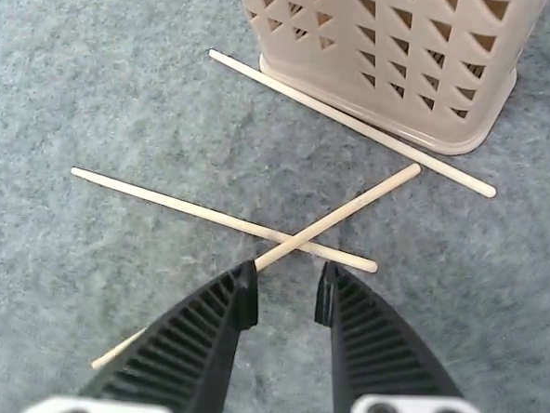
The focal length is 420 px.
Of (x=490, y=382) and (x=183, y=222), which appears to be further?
(x=183, y=222)

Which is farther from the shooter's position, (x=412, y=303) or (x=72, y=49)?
(x=72, y=49)

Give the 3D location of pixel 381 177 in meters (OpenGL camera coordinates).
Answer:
(0.055, 0.015, -0.216)

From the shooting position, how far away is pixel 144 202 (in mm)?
251

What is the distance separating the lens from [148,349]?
93 millimetres

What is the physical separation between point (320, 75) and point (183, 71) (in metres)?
0.108

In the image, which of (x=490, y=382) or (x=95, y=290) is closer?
(x=490, y=382)

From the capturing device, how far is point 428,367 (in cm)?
8.9

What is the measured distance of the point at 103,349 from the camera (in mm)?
226

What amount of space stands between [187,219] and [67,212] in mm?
83

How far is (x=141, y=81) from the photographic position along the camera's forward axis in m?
0.285

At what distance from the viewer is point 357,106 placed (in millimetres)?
221

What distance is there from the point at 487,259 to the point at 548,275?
0.082 feet

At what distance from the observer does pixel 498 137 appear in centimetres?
20.8

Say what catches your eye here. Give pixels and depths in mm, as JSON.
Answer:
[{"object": "desk", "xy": [94, 76], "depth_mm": 297}]

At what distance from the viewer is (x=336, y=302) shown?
11.3 centimetres

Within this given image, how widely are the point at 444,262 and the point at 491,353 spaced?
1.67 inches

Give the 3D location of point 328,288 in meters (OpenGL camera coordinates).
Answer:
(0.015, -0.024, -0.122)
